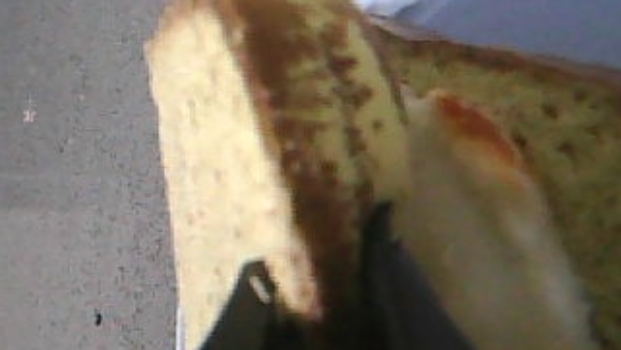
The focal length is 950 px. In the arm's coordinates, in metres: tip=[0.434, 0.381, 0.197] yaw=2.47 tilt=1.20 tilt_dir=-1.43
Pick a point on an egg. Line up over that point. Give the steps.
Egg: at (473, 207)
Going straight down, the gripper lands at: (558, 335)
Offset right in the image ~ -0.002 m
Offset up in the image ~ 0.017 m
Image right, in the arm's axes = (cos(yaw), sin(yaw)) = (cos(2.47), sin(2.47)) = (-0.783, 0.622)
Image up, in the arm's axes = (-sin(yaw), cos(yaw)) = (-0.622, -0.783)
Move = offset right * image right + offset up * image up = -0.002 * (-0.783, 0.622) + 0.017 * (-0.622, -0.783) = (-0.009, -0.015) m
Goal = tip + move = (0.434, 0.381) + (-0.009, -0.015) = (0.425, 0.366) m
Distance to move = sqrt((-0.009)**2 + (-0.015)**2) = 0.017 m
Lined up before the move (within 0.02 m)? 0.017 < 0.02, so yes
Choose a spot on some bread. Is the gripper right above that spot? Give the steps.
Bread: at (258, 122)
Going straight down, the gripper lands at: (558, 335)
Offset right in the image ~ 0.014 m, after correcting for the viewing angle (in raw pixels, the point is left of the landing spot)
Offset up in the image ~ 0.021 m
Image right, in the arm's axes = (cos(yaw), sin(yaw)) = (cos(2.47), sin(2.47)) = (-0.783, 0.622)
Image up, in the arm's axes = (-sin(yaw), cos(yaw)) = (-0.622, -0.783)
Move = offset right * image right + offset up * image up = 0.014 * (-0.783, 0.622) + 0.021 * (-0.622, -0.783) = (-0.024, -0.008) m
Goal = tip + move = (0.434, 0.381) + (-0.024, -0.008) = (0.410, 0.373) m
Distance to move = sqrt((-0.024)**2 + (-0.008)**2) = 0.025 m
Lined up (within 0.02 m)? 0.025 >= 0.02, so no
